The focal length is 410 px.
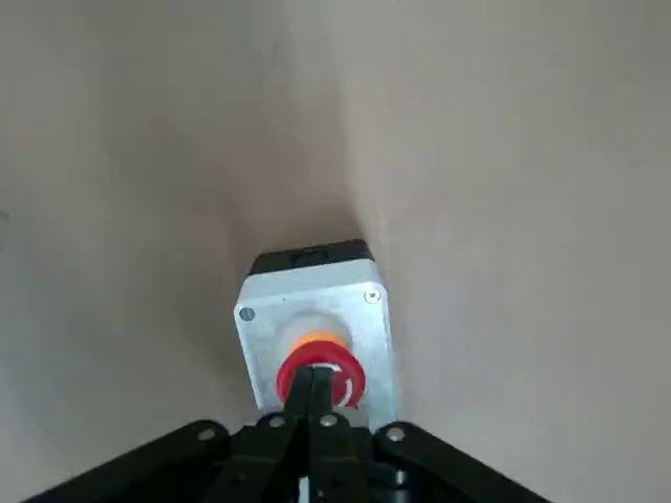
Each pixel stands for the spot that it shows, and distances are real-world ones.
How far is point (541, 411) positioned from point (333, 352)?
20.7 centimetres

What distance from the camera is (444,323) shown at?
26.5 cm

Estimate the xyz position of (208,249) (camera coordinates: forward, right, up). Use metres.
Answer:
(0.243, -0.077, 0.004)

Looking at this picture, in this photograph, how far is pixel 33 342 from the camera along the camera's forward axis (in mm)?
260

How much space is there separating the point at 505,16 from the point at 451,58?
0.03 meters

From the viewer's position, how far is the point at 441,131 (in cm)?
22.4

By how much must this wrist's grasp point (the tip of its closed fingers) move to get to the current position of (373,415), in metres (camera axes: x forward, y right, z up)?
(0.045, 0.026, -0.028)

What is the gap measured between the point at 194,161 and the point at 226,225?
40mm

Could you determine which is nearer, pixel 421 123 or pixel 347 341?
pixel 347 341

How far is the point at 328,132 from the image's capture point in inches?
8.74

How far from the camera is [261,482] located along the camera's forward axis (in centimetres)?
8.0

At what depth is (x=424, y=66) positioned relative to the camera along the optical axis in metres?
0.21

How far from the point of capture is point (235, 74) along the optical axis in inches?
8.29

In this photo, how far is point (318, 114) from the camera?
21.9cm

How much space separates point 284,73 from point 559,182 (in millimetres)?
167

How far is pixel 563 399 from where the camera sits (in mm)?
289

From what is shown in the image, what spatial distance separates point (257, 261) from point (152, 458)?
0.14 m

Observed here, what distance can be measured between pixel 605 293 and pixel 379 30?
0.21 metres

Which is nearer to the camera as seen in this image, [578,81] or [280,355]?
[280,355]

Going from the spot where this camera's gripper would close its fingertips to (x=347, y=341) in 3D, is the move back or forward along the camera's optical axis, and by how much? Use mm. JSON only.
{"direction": "forward", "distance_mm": 25}

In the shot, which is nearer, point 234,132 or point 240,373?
point 234,132

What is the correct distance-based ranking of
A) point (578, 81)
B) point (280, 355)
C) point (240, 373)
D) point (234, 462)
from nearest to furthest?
point (234, 462) → point (280, 355) → point (578, 81) → point (240, 373)

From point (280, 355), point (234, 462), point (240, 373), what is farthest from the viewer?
point (240, 373)

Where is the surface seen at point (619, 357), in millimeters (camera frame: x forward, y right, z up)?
(279, 195, -70)

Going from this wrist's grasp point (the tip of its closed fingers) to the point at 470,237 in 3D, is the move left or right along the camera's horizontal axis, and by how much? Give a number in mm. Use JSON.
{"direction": "right", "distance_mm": 88}

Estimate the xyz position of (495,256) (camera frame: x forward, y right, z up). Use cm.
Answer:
(25.0, 9.7, 0.1)

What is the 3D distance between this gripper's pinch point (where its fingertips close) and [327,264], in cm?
6.9
